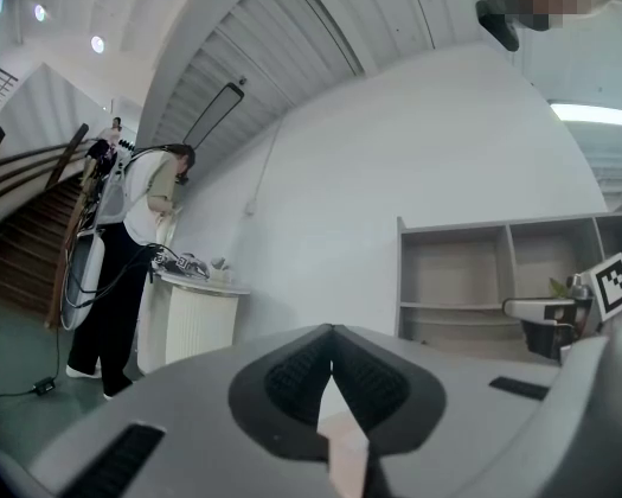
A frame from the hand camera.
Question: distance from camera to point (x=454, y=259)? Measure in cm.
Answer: The camera is 48.0cm from point (x=454, y=259).

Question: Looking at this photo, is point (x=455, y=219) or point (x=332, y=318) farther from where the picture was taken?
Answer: That's point (x=332, y=318).

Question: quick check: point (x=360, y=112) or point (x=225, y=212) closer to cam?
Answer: Point (x=360, y=112) is nearer.

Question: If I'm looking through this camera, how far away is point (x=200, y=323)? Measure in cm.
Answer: That's 62.5cm.

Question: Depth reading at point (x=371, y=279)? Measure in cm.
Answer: Looks like 65.2cm.

